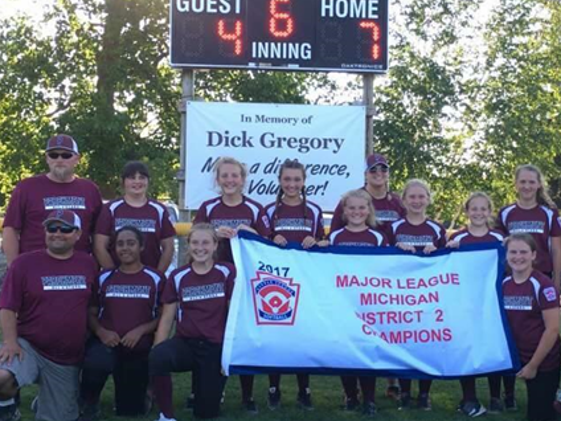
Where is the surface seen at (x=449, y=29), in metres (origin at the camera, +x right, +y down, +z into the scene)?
(3.68, -3.96, 20.85)

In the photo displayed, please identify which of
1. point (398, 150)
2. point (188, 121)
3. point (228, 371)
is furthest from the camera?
point (398, 150)

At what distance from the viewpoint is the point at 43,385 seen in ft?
21.9

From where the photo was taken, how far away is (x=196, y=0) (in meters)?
9.95

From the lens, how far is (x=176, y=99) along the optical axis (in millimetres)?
21169

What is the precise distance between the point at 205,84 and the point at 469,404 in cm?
1538

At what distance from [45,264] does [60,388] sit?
0.84m

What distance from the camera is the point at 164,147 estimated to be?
20873 millimetres

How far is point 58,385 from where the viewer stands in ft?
21.9

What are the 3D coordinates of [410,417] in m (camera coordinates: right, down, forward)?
(0.91, 1.45, 6.72)

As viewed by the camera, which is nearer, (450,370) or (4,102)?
(450,370)

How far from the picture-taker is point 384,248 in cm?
703

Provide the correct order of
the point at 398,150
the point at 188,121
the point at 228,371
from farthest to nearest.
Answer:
the point at 398,150 > the point at 188,121 > the point at 228,371

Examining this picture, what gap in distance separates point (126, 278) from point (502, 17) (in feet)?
54.4

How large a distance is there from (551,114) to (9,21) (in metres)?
12.9

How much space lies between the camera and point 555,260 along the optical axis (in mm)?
7092

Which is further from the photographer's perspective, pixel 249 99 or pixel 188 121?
pixel 249 99

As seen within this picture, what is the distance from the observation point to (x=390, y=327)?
683 cm

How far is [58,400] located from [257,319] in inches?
56.1

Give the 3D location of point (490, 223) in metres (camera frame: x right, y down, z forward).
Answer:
(1.57, 0.10, 7.12)

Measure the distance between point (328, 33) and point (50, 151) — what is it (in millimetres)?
3896

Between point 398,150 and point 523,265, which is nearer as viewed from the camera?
point 523,265

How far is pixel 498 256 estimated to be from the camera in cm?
689
